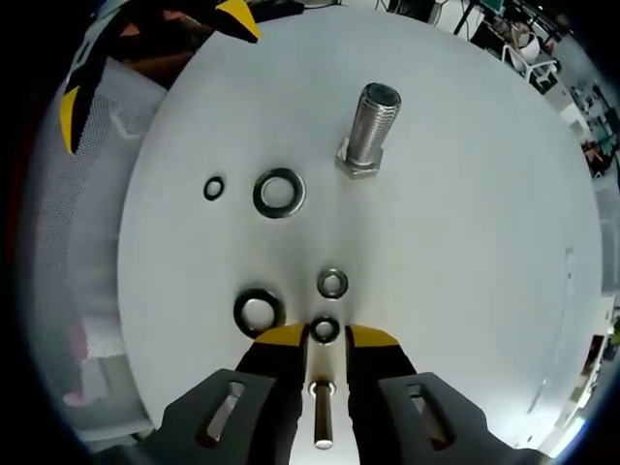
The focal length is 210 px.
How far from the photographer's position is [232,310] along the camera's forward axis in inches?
4.80

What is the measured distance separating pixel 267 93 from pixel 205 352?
0.714 feet

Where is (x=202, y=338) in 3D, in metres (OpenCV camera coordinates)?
(-0.083, 0.074, 0.119)

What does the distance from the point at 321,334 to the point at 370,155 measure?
0.114 metres

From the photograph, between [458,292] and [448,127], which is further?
[448,127]

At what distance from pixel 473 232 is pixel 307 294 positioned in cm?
13.4

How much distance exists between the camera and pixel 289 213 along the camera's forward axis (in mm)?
129

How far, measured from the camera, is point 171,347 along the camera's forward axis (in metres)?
0.117

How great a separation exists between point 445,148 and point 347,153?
3.62 inches

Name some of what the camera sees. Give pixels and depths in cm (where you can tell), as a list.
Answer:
- small washer (325,329): 12.0 cm
- thin small bolt (321,417)

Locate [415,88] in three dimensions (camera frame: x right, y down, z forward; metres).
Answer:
(0.097, -0.148, 0.149)

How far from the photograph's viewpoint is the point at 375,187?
0.436 feet

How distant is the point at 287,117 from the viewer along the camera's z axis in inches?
5.60

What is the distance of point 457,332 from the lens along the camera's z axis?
0.117m

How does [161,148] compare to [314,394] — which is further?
[161,148]

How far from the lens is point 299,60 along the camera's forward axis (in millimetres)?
154

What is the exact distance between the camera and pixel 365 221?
0.425 ft
